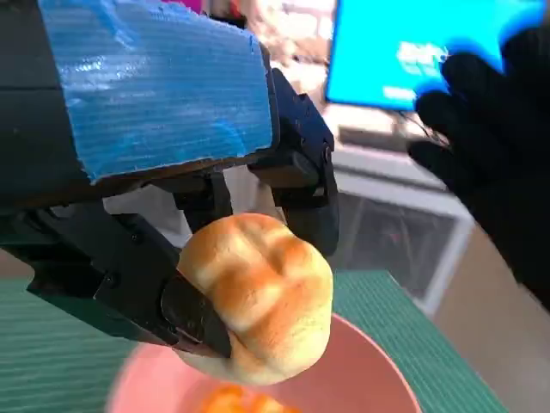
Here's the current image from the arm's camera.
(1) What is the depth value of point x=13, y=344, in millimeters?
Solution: 325 millimeters
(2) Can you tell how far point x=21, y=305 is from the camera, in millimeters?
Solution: 371 millimeters
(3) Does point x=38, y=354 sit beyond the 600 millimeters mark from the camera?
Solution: No
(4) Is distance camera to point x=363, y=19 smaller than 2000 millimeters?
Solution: Yes
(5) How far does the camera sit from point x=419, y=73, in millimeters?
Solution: 1029 millimeters
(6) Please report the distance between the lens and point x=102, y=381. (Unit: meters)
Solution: 0.30 meters
